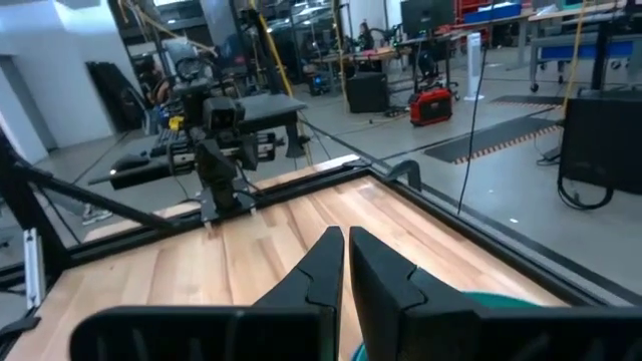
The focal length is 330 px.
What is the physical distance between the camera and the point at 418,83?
440.0 centimetres

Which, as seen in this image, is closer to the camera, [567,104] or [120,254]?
[120,254]

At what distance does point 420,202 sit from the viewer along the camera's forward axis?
0.657 metres

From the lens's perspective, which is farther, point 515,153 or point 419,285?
point 515,153

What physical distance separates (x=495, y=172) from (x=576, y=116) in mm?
671

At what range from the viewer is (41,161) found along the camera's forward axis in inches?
182.76

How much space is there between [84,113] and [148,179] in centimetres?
537.8

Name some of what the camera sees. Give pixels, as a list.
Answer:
- plates (493, 300)

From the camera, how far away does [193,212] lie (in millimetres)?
783

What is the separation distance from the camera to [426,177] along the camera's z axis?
101.41 inches

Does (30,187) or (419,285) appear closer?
(419,285)

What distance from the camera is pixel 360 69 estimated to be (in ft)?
16.094

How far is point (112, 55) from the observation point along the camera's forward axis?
17.046 feet

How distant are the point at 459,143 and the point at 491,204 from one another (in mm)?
1157

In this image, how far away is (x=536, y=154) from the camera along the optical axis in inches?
104.01

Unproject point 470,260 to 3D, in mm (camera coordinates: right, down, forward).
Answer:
(232, 118, 491)

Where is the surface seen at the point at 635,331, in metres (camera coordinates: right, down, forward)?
(0.035, 0.017, 0.036)

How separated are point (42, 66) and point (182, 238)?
5.953 m
